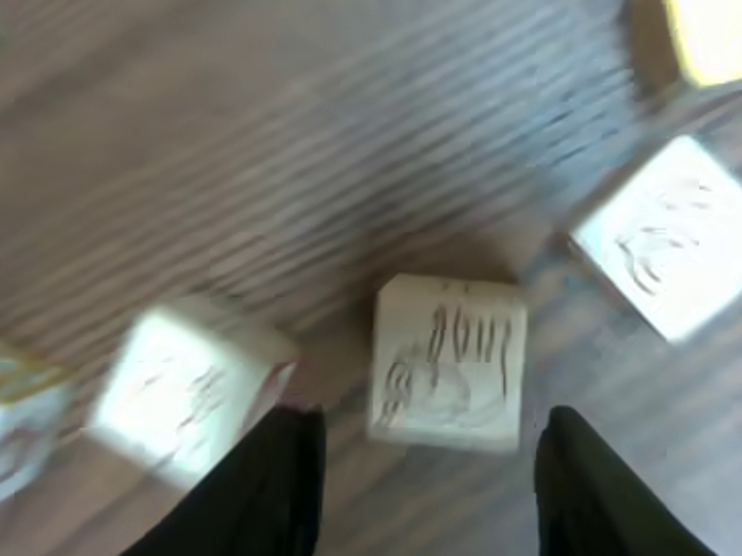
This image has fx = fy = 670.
More than 10 millimeters wide: is that true of the numbered cube at (679, 237)? Answer yes or no.
Answer:
Yes
the depth at the numbered cube at (679, 237) in millimetres? Tell me briefly.
Answer:
Looks like 128 millimeters.
